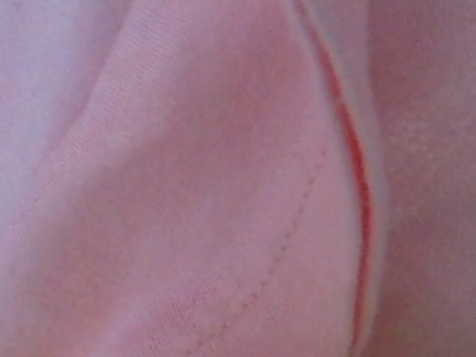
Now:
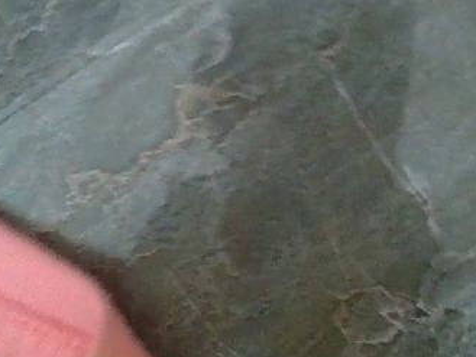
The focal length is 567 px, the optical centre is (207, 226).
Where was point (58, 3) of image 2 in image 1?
out of view
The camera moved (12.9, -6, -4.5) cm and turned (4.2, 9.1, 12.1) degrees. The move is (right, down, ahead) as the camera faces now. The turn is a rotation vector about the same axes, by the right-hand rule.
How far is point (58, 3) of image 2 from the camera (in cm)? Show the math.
Same point in image 1: out of view, so can't triangulate
Depth by eye ≈ 8.7 cm
